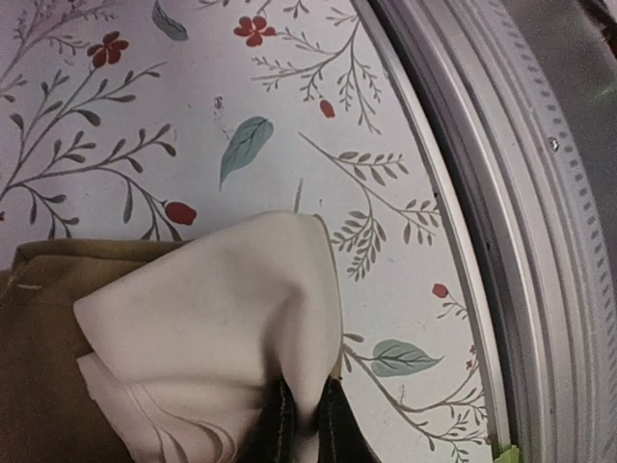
* **3D dist the point at (132, 35) to the point at (481, 149):** 17 cm
* **farther one between the point at (138, 432) and the point at (132, 35):** the point at (132, 35)
* **estimated depth of the point at (367, 250):** 12 cm
* **more distant: the point at (165, 347) or the point at (505, 149):** the point at (505, 149)
